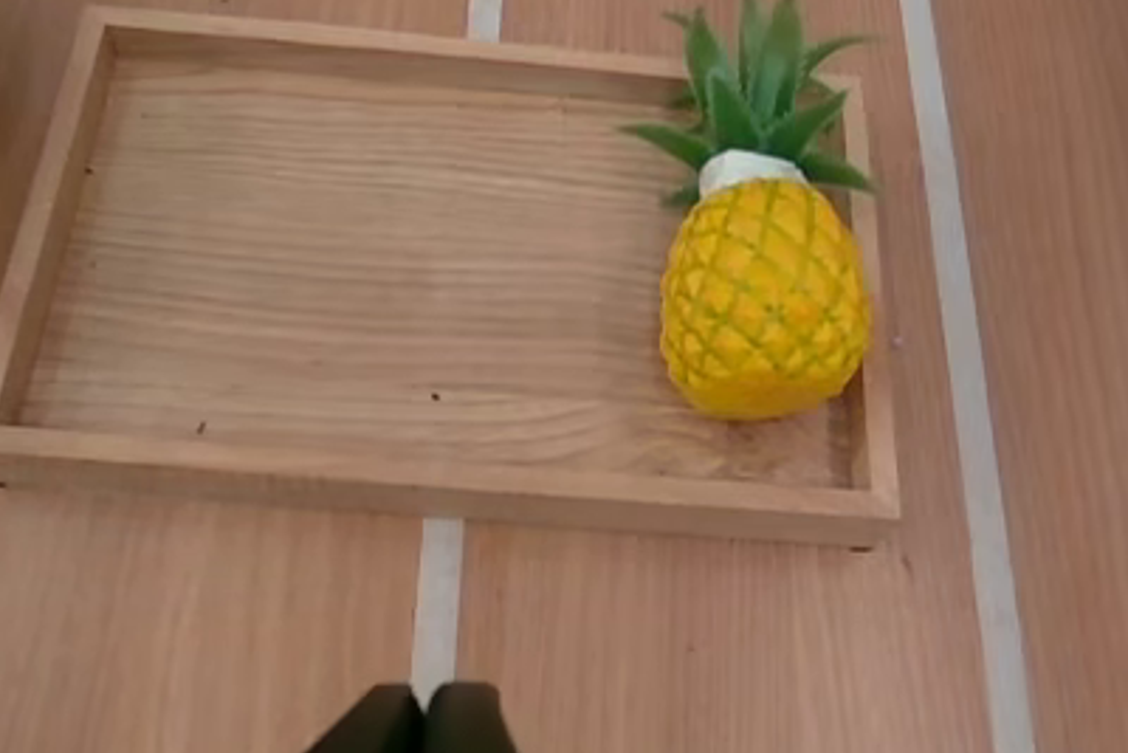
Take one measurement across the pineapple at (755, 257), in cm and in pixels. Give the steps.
Real span: about 12.4 cm
Opposite edges: (741, 12), (765, 418)
Span in pixels = sqrt((765 - 741)^2 + (418 - 12)^2) = 407 px
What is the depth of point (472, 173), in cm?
35.9
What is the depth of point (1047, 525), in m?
0.334
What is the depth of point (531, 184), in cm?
35.9
